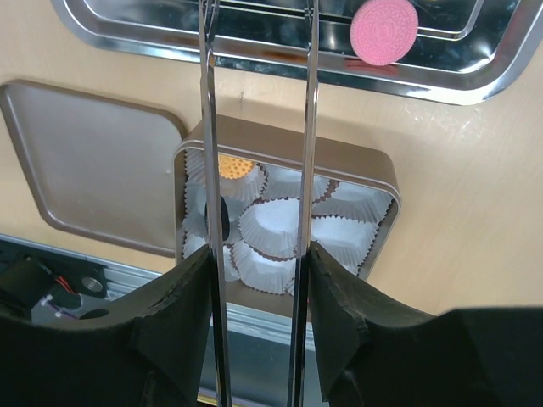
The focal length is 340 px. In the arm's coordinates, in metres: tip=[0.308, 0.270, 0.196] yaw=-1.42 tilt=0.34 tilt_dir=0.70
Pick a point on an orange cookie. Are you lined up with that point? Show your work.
Orange cookie: pixel (232, 169)
Going straight down, the gripper lands at: (301, 121)
Error right in the image ≈ -0.061 m
Error up in the image ≈ -0.045 m
Image right, in the arm's axes = (cos(yaw), sin(yaw)) = (cos(-1.42), sin(-1.42)) = (0.150, -0.989)
Image up, in the arm's axes = (-sin(yaw), cos(yaw)) = (0.989, 0.150)
Move = error right × image right + error up × image up = -0.061 × (0.150, -0.989) + (-0.045) × (0.989, 0.150) = (-0.054, 0.054) m
New position = tip + move = (0.308, 0.270) + (-0.054, 0.054) = (0.254, 0.324) m
Distance to move = √((-0.054)² + 0.054²) = 0.076 m
Lined up (within 0.02 m)? 0.076 ≥ 0.02, so no
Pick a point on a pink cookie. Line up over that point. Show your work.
Pink cookie: pixel (385, 25)
Going straight down, the gripper lands at: (301, 121)
Error right in the image ≈ 0.056 m
Error up in the image ≈ 0.074 m
Image right, in the arm's axes = (cos(yaw), sin(yaw)) = (cos(-1.42), sin(-1.42)) = (0.150, -0.989)
Image up, in the arm's axes = (-sin(yaw), cos(yaw)) = (0.989, 0.150)
Move = error right × image right + error up × image up = 0.056 × (0.150, -0.989) + 0.074 × (0.989, 0.150) = (0.082, -0.044) m
New position = tip + move = (0.308, 0.270) + (0.082, -0.044) = (0.390, 0.226) m
Distance to move = √(0.082² + (-0.044)²) = 0.093 m
Lined up to begin with (within 0.02 m)? 0.093 ≥ 0.02, so no
